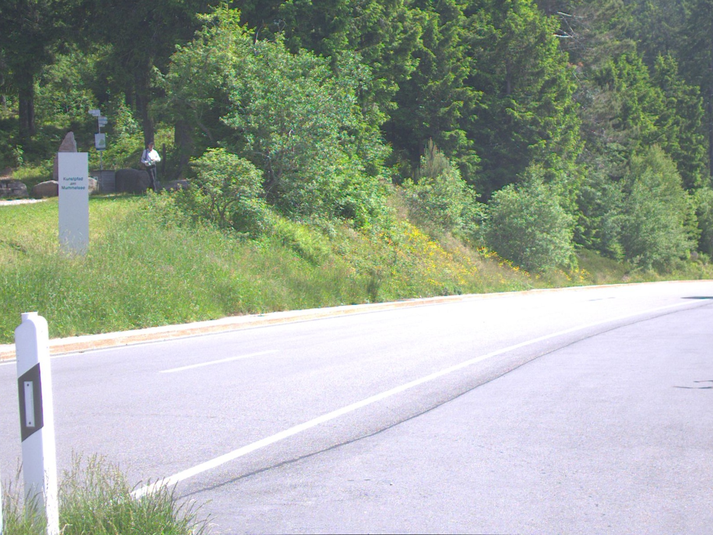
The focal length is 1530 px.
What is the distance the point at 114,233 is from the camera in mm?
39824

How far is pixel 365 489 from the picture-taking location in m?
9.11

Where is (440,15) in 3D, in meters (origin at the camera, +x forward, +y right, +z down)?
(68.78, 3.77, -11.28)

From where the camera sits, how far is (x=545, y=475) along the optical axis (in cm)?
967

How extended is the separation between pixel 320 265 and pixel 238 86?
7486mm

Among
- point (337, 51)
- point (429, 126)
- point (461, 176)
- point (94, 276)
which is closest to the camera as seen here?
point (94, 276)

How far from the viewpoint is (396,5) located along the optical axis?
225ft

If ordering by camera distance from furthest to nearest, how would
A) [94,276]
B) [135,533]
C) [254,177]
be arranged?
[254,177] → [94,276] → [135,533]

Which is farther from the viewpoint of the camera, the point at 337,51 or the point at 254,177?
the point at 337,51

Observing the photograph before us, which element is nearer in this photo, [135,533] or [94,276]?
[135,533]

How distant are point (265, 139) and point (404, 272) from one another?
7458mm

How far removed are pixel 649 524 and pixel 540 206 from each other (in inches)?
2400

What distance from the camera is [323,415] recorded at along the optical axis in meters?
13.2

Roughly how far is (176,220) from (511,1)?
3939 cm

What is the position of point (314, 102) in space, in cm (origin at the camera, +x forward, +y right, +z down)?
(4883, -133, -525)

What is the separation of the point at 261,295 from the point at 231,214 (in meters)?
6.67

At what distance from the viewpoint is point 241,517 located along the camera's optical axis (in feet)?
27.0

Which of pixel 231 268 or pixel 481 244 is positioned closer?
pixel 231 268

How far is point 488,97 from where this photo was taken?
74.1m

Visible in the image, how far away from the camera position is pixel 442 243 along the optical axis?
192 feet

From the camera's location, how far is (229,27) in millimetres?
56432

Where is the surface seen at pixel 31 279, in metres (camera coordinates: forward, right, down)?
(28.42, -6.04, 0.23)

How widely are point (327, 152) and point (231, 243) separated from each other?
9906 millimetres
